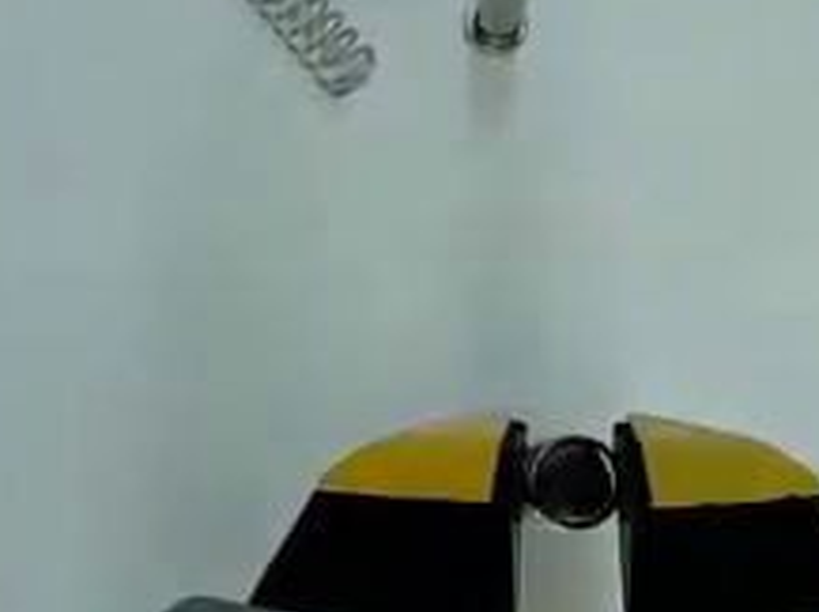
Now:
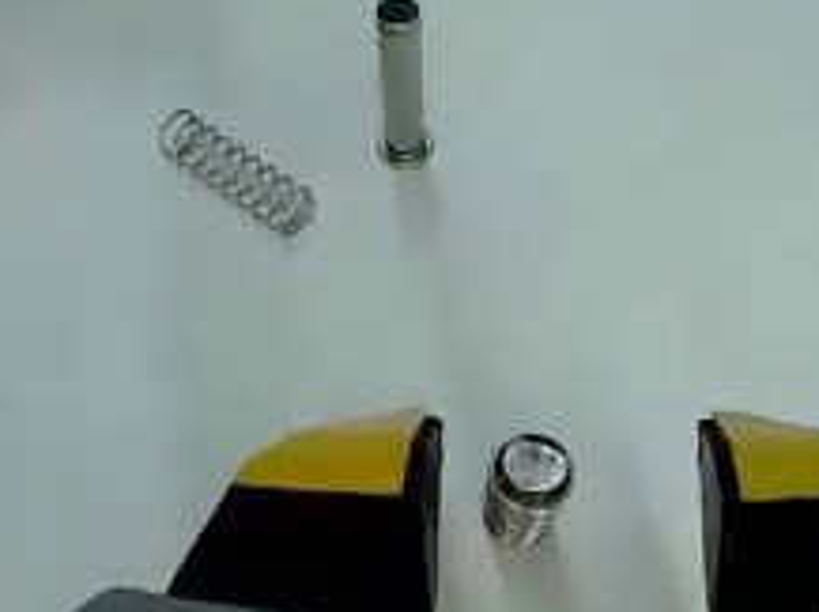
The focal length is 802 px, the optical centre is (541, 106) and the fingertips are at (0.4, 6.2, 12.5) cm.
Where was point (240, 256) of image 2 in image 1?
[278, 103]
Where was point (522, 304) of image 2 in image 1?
[579, 244]
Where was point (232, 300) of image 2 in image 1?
[258, 149]
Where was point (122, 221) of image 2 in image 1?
[160, 28]
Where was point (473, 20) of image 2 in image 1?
out of view
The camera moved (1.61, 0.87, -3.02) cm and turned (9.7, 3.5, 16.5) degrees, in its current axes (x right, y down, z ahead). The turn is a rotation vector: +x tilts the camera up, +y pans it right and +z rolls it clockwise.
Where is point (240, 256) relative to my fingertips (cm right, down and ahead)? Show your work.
Same point in image 1: (278, 103)
Lens distortion: too large to triangulate
Depth ≈ 21.6 cm
Right of the camera ≈ -8.7 cm
Down from the camera ≈ 4.3 cm
Offset = (right, down, depth) − fingertips = (-8.7, 4.3, 21.6) − (0.4, 6.2, 12.5) = (-9.1, -1.9, 9.1) cm
Would the fingertips close on that exact spot? no
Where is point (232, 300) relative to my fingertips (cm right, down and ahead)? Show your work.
Same point in image 1: (258, 149)
Lens distortion: too large to triangulate
Depth ≈ 20.7 cm
Right of the camera ≈ -8.6 cm
Down from the camera ≈ 5.4 cm
Offset = (right, down, depth) − fingertips = (-8.6, 5.4, 20.7) − (0.4, 6.2, 12.5) = (-9.0, -0.8, 8.2) cm
Would the fingertips close on that exact spot? no
